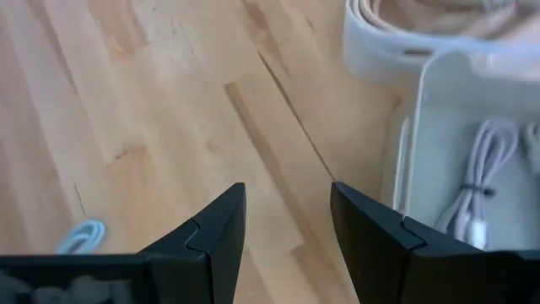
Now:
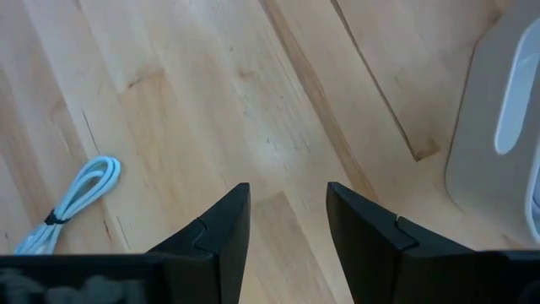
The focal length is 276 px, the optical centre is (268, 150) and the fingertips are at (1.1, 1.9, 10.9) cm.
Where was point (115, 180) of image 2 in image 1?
[99, 241]
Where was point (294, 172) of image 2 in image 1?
[251, 228]
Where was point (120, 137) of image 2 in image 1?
[106, 202]
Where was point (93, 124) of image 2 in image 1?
[81, 191]
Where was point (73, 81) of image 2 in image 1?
[67, 154]
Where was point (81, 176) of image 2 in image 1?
[68, 239]
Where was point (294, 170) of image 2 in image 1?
[251, 226]
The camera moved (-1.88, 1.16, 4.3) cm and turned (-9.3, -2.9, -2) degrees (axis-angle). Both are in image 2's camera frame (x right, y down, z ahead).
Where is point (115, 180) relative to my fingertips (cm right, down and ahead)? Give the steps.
Match in image 1: (99, 241)
Lens distortion: small
With the camera's turn undone = (99, 241) rotated by (9.3, 2.9, 2) degrees = (121, 186)
Parallax in x = 121 - 115 = 6 px, too small to triangulate
Depth by eye ~ 20.7 cm
Right of the camera = (x - centre x) * depth / focal length = (115 - 268) * 20.7 / 276 = -11.5 cm
Down from the camera = (y - centre y) * depth / focal length = (180 - 150) * 20.7 / 276 = 2.2 cm
Offset = (right, down, depth) - fingertips = (-11.5, 2.2, 20.7) - (1.1, 1.9, 10.9) = (-12.6, 0.3, 9.8) cm
If I closed now, would that point be between the fingertips? no
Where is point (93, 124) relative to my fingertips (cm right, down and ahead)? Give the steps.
Match in image 1: (81, 191)
Lens distortion: small, but the parallax is too slight for a reliable depth
Depth by eye ~ 22.1 cm
Right of the camera = (x - centre x) * depth / focal length = (93 - 268) * 22.1 / 276 = -14.0 cm
Down from the camera = (y - centre y) * depth / focal length = (124 - 150) * 22.1 / 276 = -2.1 cm
Offset = (right, down, depth) - fingertips = (-14.0, -2.1, 22.1) - (1.1, 1.9, 10.9) = (-15.1, -4.0, 11.2) cm
If I closed now, would that point be between the fingertips? no
